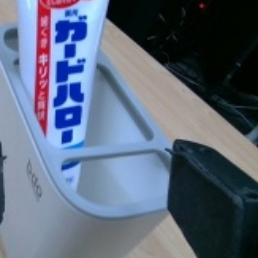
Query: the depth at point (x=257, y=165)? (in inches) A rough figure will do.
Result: 17 in
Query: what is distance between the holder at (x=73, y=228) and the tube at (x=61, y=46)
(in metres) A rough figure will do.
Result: 0.09 m
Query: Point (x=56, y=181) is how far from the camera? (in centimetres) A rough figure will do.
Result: 15 cm
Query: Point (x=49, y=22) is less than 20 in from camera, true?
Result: Yes
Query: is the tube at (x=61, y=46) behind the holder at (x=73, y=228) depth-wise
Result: Yes
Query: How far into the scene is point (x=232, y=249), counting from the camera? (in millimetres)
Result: 75 mm
